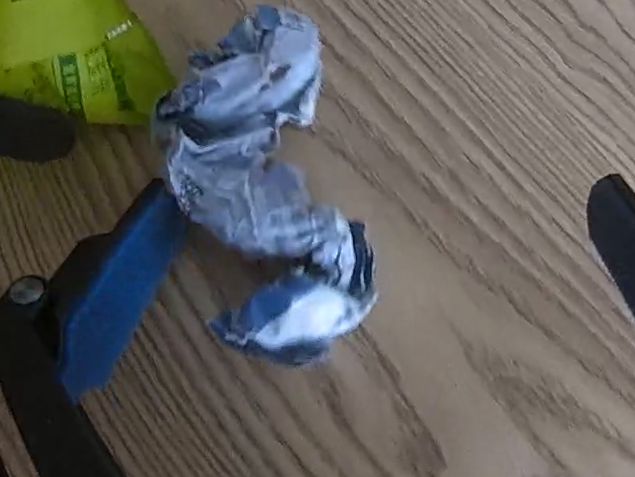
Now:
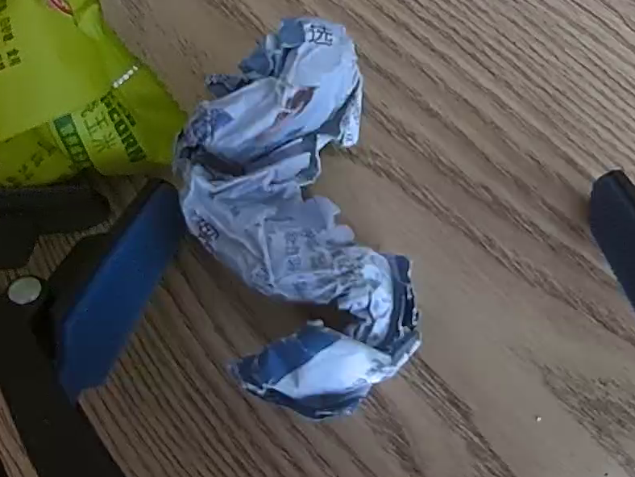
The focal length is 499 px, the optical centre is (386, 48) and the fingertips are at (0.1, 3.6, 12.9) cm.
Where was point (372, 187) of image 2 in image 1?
[327, 162]
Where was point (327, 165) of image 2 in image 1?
[288, 139]
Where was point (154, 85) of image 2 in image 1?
[146, 41]
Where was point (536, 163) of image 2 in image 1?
[470, 161]
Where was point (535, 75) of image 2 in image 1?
[477, 87]
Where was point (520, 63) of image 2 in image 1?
[465, 75]
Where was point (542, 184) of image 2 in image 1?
[474, 180]
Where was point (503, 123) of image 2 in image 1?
[445, 123]
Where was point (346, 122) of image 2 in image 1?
[306, 102]
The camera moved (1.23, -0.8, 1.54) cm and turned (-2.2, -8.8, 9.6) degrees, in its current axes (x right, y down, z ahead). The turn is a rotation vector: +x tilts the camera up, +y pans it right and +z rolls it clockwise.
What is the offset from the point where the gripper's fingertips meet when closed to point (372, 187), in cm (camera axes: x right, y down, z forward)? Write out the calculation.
Same point in image 1: (327, 162)
Lens distortion: small
Corrected for the turn = (327, 162) rotated by (2.2, 8.8, -9.6) degrees = (422, 143)
Shift in x = 422 - 372 = 50 px
Pixels from centre = 422 - 386 = 36 px
Depth = (focal length · move right - pixels from centre · move ahead) / shift = (499 · 1.23 - 36 · 1.54) / 50 = (613.77 - 55.44) / 50 = 558.33 / 50 = 11.2 cm
Right of the camera = (x - centre x) · depth / focal length = (372 - 386) · 11.2 / 499 = -0.3 cm
Down from the camera = (y - centre y) · depth / focal length = (187 - 48) · 11.2 / 499 = 3.1 cm
From the fingertips = (right, down, depth) - fingertips = (-0.3, 3.1, 11.2) - (0.1, 3.6, 12.9) = (-0.4, -0.5, -1.7) cm
If I closed now, would that point be between the fingertips? yes
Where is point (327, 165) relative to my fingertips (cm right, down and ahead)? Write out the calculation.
Same point in image 1: (288, 139)
Lens distortion: small
Corrected for the turn = (288, 139) rotated by (2.2, 8.8, -9.6) degrees = (380, 126)
Shift in x = 380 - 327 = 53 px
Pixels from centre = 380 - 386 = -6 px
Depth = (focal length · move right - pixels from centre · move ahead) / shift = (499 · 1.23 - (-6) · 1.54) / 53 = (613.77 - (-9.24)) / 53 = 623.01 / 53 = 11.8 cm
Right of the camera = (x - centre x) · depth / focal length = (327 - 386) · 11.8 / 499 = -1.4 cm
Down from the camera = (y - centre y) · depth / focal length = (165 - 48) · 11.8 / 499 = 2.8 cm
From the fingertips = (right, down, depth) - fingertips = (-1.4, 2.8, 11.8) - (0.1, 3.6, 12.9) = (-1.5, -0.8, -1.1) cm
If I closed now, would that point be between the fingertips? maybe
